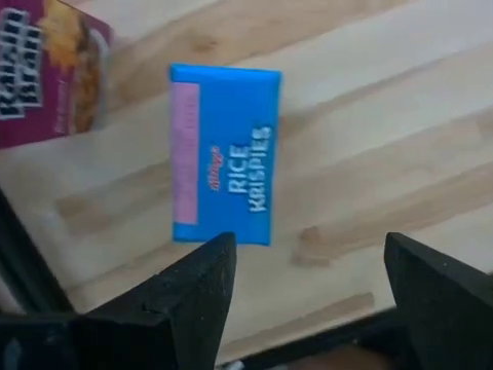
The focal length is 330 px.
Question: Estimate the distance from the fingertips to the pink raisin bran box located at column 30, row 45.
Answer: 15.7 centimeters

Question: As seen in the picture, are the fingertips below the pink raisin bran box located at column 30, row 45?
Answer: yes

